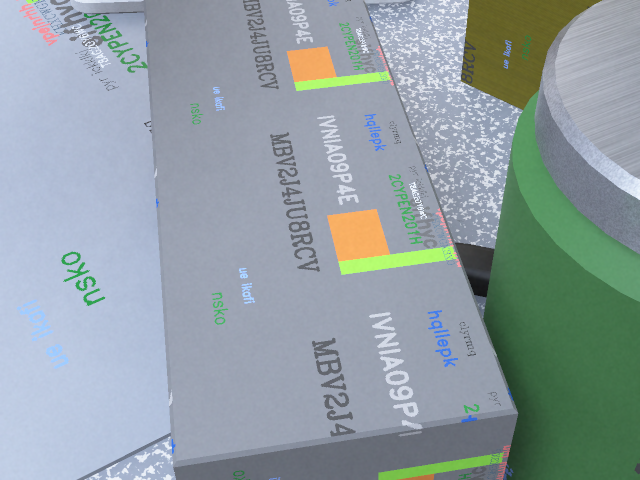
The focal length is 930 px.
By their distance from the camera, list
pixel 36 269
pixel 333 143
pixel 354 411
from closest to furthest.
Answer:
pixel 354 411
pixel 333 143
pixel 36 269

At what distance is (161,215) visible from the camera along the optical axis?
219mm

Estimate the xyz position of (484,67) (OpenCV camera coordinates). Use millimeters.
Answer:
(63, -66, 356)

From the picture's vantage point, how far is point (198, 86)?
253 mm

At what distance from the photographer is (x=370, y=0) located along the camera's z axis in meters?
0.405

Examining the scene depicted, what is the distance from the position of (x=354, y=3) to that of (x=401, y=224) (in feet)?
0.310

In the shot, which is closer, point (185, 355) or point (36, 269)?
point (185, 355)

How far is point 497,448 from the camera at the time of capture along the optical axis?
188mm

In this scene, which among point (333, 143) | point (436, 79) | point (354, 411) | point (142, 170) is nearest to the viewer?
point (354, 411)

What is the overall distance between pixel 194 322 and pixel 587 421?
8.4cm

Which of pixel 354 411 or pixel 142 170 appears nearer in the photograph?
pixel 354 411

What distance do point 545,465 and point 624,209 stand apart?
0.257 feet

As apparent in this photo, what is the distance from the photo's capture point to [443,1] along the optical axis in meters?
0.411

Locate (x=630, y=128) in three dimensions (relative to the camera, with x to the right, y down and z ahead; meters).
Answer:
(0.055, -0.020, 0.164)

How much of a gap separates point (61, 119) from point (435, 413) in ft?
0.750

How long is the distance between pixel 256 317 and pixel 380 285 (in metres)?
0.028

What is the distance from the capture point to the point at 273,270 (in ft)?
0.675

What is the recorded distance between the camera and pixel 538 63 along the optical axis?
33.8 centimetres

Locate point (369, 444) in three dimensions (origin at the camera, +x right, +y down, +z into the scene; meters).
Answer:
(0.009, 0.039, 0.179)

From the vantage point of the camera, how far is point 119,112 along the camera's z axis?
358 mm

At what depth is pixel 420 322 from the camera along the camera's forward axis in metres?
0.195

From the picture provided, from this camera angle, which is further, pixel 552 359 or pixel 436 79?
pixel 436 79
